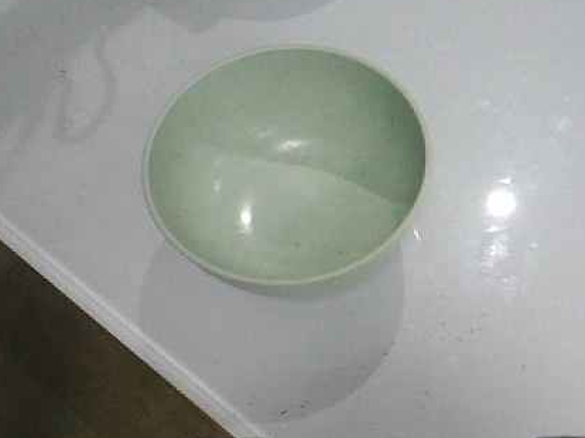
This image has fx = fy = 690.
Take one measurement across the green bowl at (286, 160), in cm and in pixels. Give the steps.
True size ≈ 13.0 cm
Edges: (144, 166), (424, 166)
Apparent size = 424 − 144 = 280 px
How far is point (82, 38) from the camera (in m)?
0.436
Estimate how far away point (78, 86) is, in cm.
42.1
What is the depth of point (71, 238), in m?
0.380
